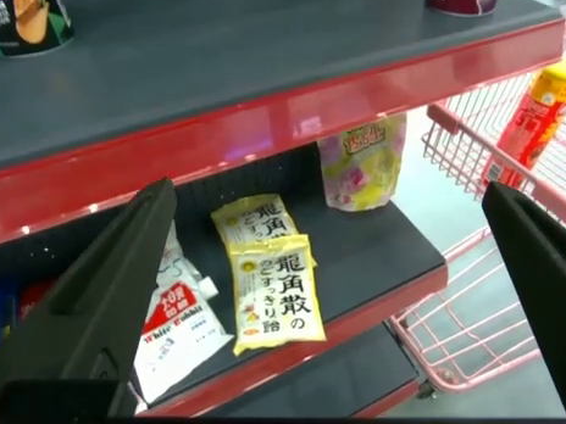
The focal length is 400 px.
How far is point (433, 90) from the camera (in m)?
0.335
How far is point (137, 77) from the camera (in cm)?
29.7
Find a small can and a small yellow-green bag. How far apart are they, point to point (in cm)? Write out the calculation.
Small can: pixel (534, 107), depth ≈ 56.7 cm
Small yellow-green bag: pixel (362, 162), depth ≈ 71.0 cm
Gap across the image ≈ 23.2 cm
Depth gap = 71.0 − 56.7 = 14.3 cm
Distance = √(gap across the image² + depth gap²) = √(23.2² + 14.3²) = 27.3 cm
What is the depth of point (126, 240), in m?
0.097
